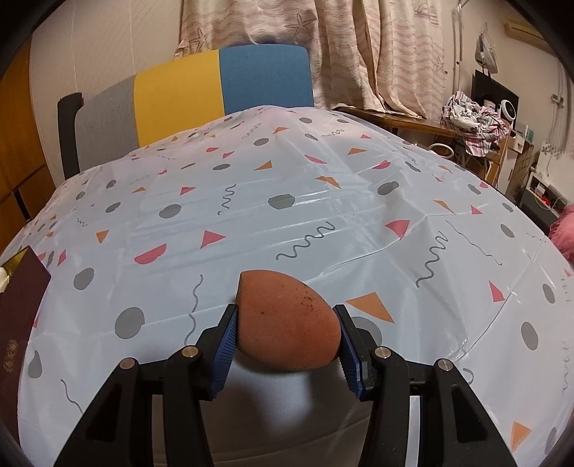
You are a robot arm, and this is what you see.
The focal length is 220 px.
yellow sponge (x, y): Not in the image
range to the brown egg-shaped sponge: 0.089 m
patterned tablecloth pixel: x=287, y=201
